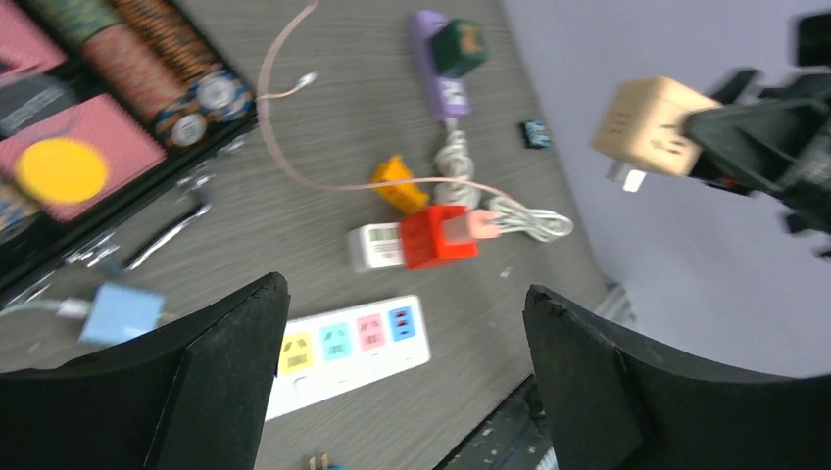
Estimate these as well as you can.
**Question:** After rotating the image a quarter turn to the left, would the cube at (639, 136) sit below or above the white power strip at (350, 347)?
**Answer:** above

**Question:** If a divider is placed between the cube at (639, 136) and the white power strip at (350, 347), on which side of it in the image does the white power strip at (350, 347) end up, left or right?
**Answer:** left

